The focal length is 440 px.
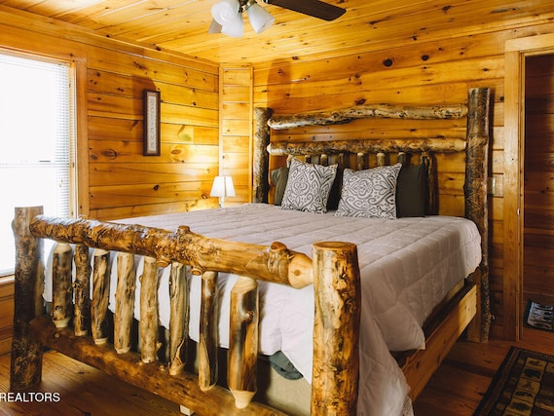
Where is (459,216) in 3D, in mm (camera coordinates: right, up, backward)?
(1326, -64, -3221)

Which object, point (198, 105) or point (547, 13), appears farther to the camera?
point (198, 105)

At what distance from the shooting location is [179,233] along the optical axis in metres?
1.59

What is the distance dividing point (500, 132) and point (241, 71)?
7.76 feet

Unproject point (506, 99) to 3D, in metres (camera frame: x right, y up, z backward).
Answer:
(1.54, 0.73, -2.97)

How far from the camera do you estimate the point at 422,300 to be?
1.90 metres

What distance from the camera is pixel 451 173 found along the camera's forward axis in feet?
10.6

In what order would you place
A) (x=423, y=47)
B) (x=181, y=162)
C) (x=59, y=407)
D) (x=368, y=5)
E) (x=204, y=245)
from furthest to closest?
(x=181, y=162) → (x=423, y=47) → (x=368, y=5) → (x=59, y=407) → (x=204, y=245)

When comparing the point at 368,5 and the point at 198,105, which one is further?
the point at 198,105

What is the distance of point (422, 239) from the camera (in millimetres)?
2254

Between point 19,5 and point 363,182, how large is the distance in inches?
97.0

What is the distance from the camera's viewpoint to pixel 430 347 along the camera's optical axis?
1.96 m

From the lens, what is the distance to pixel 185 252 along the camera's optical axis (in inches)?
60.9

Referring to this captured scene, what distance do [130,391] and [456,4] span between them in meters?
2.89

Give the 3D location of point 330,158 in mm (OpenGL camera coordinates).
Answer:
(449, 416, -3712)

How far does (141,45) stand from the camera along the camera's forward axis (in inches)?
140

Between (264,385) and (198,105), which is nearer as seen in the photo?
(264,385)

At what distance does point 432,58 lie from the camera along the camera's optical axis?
3.29 m

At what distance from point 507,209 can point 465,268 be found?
27.1 inches

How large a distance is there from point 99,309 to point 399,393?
50.4 inches

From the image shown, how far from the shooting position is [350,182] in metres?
3.19

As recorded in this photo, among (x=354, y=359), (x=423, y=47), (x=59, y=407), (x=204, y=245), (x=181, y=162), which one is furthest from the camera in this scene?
(x=181, y=162)

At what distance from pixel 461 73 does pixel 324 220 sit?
4.90 ft
